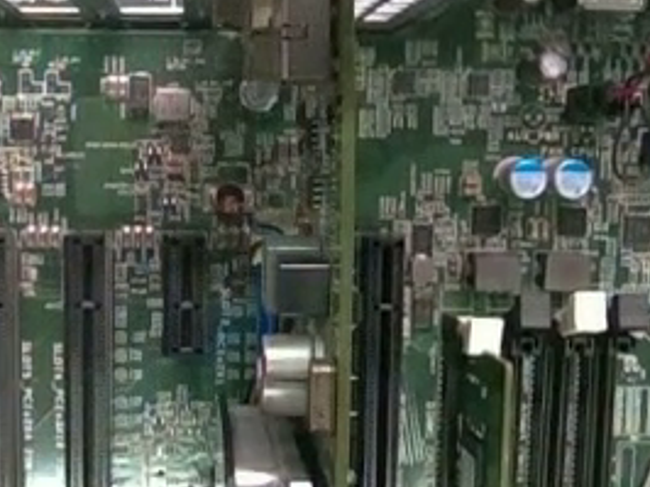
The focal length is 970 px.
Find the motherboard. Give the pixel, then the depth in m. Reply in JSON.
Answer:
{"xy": [72, 152], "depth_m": 0.198}

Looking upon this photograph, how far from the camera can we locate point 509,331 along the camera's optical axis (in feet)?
0.656

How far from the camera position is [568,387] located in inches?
8.43

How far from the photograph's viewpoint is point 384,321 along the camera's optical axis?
20.5cm

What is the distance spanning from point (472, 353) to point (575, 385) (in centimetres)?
3.3

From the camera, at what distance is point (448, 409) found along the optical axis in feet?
0.689

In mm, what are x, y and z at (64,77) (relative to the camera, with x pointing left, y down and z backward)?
(54, -35, -197)

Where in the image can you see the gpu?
(335,368)

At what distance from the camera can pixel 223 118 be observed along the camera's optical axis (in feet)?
0.663

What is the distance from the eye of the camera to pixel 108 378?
203mm

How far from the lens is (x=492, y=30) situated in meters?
0.208

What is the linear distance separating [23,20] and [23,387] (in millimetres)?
77

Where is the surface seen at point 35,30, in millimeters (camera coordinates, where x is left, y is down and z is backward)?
(60, -44, -195)

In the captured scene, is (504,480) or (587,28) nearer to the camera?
(504,480)

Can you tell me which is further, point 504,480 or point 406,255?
point 406,255

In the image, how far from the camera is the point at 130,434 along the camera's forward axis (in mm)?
205

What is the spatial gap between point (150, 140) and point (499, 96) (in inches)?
2.94

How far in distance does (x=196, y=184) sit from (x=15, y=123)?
0.040 metres
